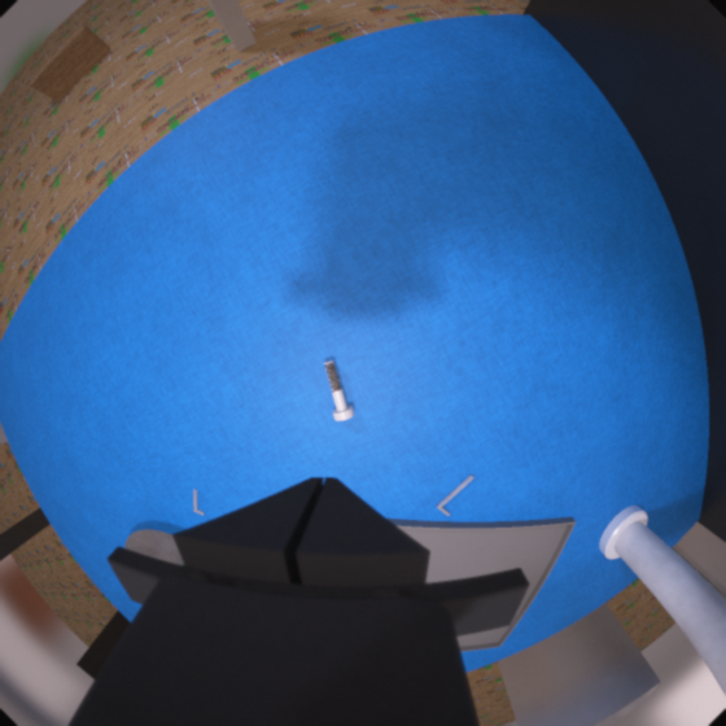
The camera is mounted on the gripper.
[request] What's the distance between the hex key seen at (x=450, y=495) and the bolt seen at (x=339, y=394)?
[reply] 160 millimeters
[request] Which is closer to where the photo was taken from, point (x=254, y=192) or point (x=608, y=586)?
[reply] Point (x=254, y=192)
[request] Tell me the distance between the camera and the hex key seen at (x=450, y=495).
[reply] 297 millimeters
